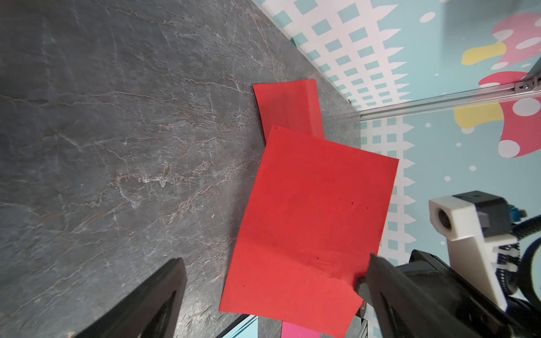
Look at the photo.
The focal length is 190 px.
Distance between end-effector fingertips and the wall-side red paper at <308, 240>?
[a] 22.3 centimetres [b] 12.4 centimetres
b
